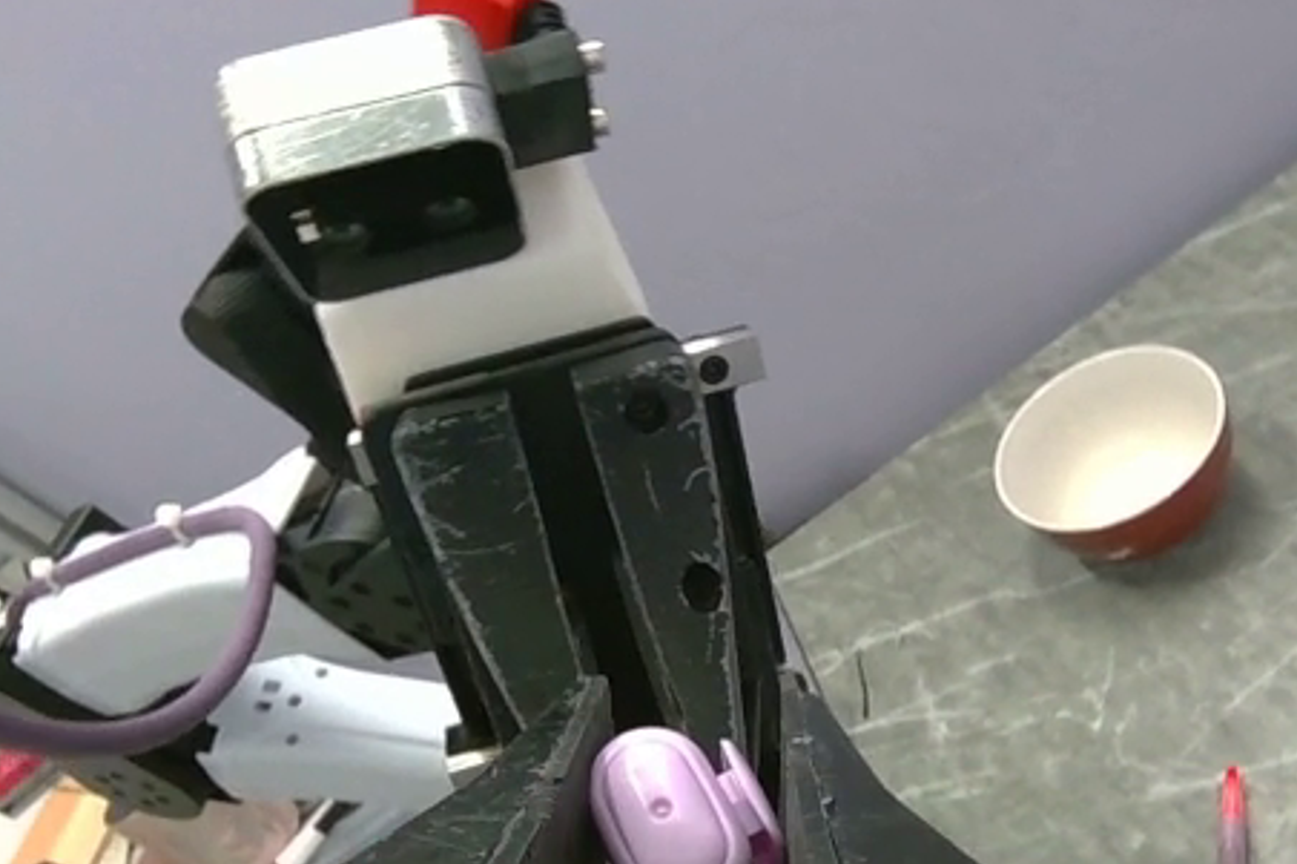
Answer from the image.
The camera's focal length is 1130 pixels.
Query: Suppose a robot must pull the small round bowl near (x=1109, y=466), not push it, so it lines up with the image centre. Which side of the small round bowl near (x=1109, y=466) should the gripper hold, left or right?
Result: left
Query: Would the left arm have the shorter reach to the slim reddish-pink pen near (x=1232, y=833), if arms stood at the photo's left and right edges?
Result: no
